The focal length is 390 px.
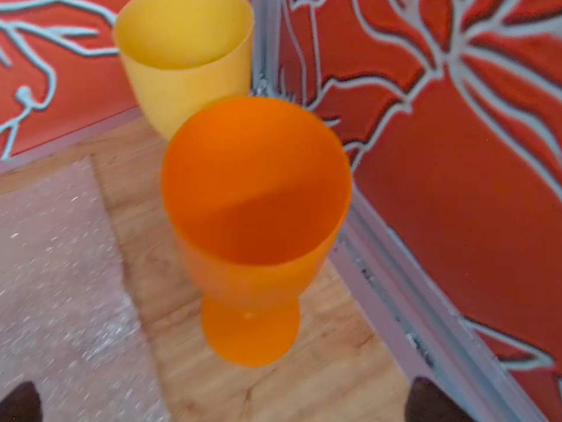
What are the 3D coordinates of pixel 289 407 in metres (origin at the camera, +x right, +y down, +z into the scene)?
(0.003, 0.122, 0.277)

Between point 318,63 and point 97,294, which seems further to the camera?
point 318,63

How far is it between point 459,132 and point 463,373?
0.17 m

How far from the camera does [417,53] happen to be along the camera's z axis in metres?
0.28

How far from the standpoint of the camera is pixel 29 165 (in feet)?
1.19

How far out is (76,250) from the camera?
32.1cm

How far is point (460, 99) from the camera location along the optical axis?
268mm

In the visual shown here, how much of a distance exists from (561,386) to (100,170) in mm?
400

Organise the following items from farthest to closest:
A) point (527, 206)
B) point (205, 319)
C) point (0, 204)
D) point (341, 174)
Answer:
point (0, 204) > point (205, 319) > point (527, 206) > point (341, 174)

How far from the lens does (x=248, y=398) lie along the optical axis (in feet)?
0.91

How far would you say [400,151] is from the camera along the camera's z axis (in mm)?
342

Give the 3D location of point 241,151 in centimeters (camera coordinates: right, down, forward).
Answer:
(-2.2, -2.9, 20.5)

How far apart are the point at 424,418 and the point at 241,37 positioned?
0.21 metres

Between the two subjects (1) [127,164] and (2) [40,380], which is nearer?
(2) [40,380]

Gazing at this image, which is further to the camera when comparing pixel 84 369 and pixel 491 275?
pixel 491 275

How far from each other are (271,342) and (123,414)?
0.364ft

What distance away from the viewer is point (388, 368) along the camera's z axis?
296 millimetres

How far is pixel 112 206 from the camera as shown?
348 mm

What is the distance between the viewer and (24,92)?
1.152 ft

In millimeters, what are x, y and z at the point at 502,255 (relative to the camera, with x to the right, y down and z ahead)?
(150, 27, 299)

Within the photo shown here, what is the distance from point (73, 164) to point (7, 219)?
0.250ft

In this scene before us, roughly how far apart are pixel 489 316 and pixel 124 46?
32.4cm

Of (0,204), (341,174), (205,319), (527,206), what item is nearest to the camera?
(341,174)
